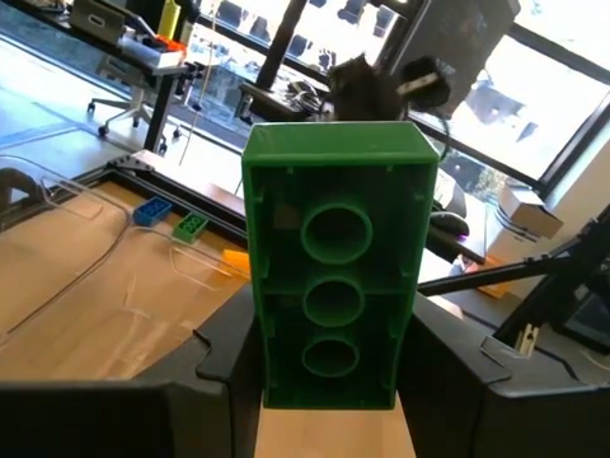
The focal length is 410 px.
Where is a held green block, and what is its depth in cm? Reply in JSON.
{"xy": [338, 261], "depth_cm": 7.5}
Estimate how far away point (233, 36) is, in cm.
320.5
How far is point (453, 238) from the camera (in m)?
1.016
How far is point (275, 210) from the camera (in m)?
0.077
